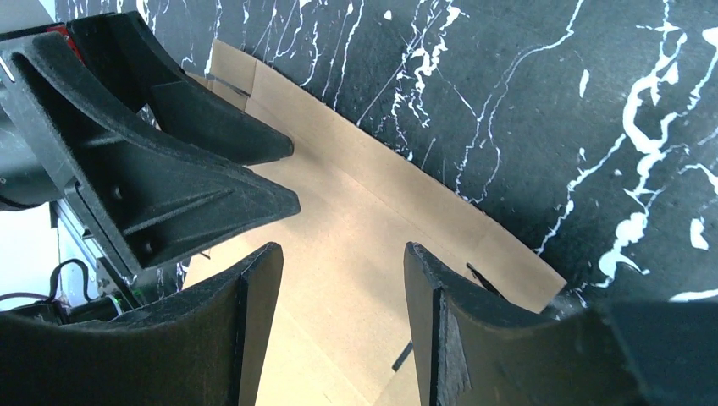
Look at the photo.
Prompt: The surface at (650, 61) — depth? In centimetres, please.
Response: Looks like 13.1 cm.

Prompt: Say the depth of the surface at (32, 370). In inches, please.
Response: 1.5 in from the camera.

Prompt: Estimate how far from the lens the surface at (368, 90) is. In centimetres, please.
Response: 20.8 cm.

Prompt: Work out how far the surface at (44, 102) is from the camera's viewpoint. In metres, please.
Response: 0.124 m.

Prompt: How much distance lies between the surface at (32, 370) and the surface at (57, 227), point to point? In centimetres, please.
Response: That's roughly 83.6 cm.

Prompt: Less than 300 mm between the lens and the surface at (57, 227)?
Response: Nope.

